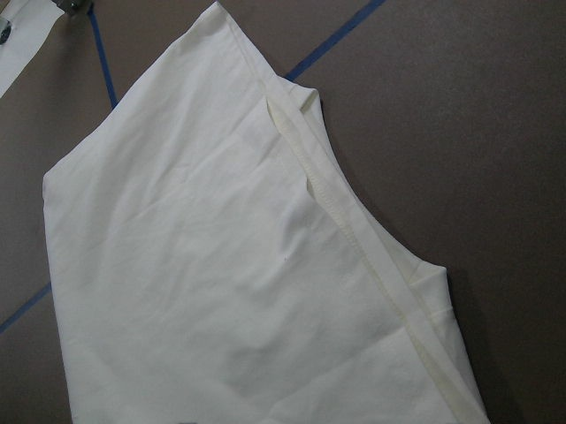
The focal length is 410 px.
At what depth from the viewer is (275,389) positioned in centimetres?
27.3

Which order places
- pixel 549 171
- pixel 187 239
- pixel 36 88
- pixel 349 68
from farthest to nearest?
pixel 36 88
pixel 187 239
pixel 349 68
pixel 549 171

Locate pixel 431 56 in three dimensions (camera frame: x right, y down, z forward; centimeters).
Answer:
(9.9, -10.5, 27.6)

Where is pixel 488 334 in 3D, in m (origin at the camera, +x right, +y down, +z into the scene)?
(0.109, 0.066, 0.217)

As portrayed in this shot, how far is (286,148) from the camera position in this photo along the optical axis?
31.3cm

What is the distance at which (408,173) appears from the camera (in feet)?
0.865

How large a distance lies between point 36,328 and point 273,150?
1.127ft

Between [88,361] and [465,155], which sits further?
[88,361]

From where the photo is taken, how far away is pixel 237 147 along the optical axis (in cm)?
34.7

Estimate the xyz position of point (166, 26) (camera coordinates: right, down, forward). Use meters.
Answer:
(-0.133, -0.210, 0.464)

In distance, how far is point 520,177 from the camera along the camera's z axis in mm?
228

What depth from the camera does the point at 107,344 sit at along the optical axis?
0.375m

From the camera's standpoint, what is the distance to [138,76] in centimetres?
46.9

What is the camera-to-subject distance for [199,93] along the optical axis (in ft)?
1.302

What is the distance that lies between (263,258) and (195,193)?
0.099 meters

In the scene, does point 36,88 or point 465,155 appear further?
point 36,88

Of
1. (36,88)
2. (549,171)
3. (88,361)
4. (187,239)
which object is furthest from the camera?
(36,88)

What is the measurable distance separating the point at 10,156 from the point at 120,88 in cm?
25.3

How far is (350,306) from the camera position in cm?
25.9

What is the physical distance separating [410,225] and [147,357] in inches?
9.54

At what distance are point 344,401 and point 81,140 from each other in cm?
43.1

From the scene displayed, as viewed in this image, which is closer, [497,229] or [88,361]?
[497,229]
